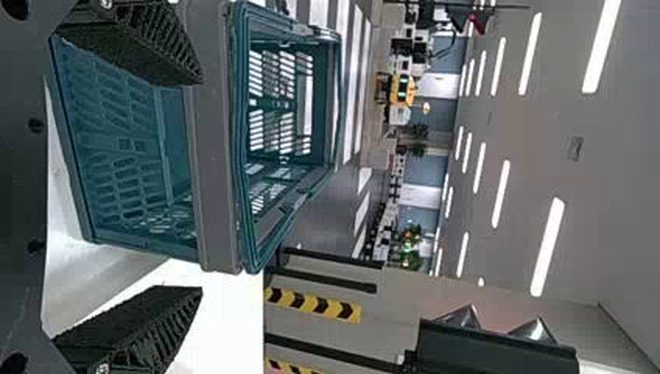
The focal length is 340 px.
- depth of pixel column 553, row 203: 12.6 feet
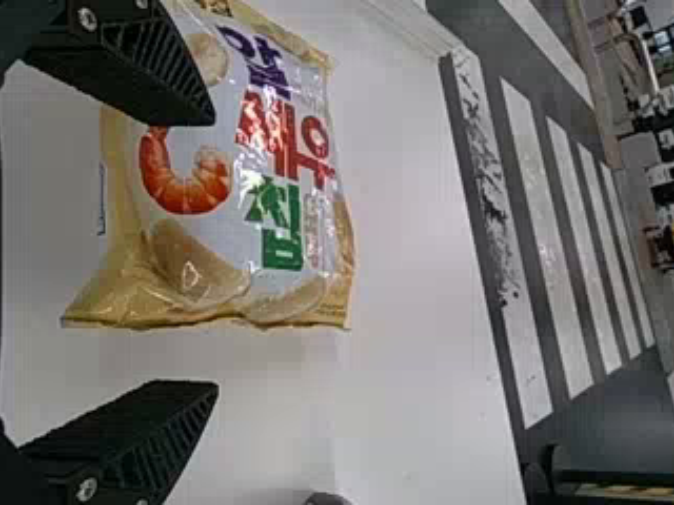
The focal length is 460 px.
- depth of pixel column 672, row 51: 32.7 feet
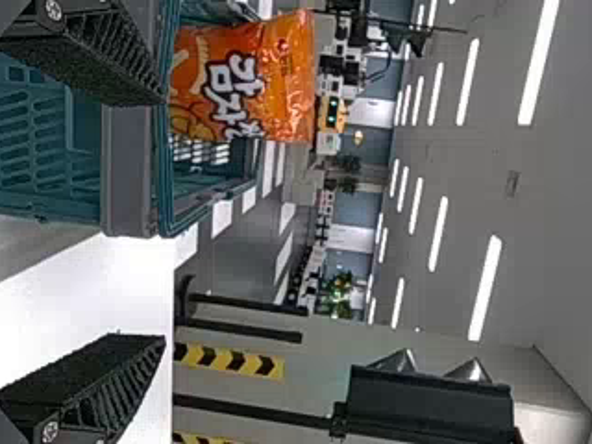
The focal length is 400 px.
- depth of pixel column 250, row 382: 8.5 feet
